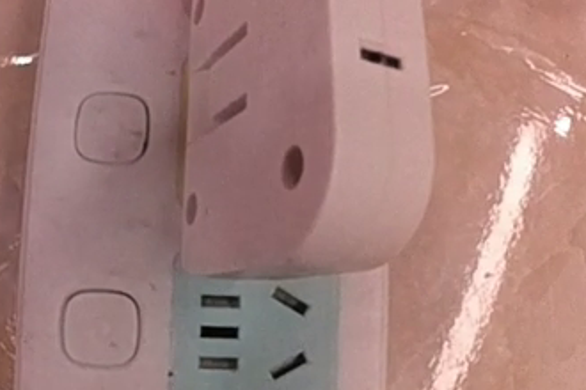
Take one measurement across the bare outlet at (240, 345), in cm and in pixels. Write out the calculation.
True size ~ 3.3 cm
Opposite edges: (173, 344), (337, 348)
Size in pixels = sqrt((337 - 173)**2 + (348 - 344)**2) = 164 px
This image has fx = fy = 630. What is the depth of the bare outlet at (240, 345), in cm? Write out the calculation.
Distance from the camera = focal length * true size / size in pixels = 630 * 3.3 / 164 = 12.7 cm
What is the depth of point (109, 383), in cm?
12.1
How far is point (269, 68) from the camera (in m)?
0.09
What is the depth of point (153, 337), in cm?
12.3
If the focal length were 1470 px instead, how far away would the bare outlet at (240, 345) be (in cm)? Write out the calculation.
Distance from the camera = focal length * true size / size in pixels = 1470 * 3.3 / 164 = 29.6 cm
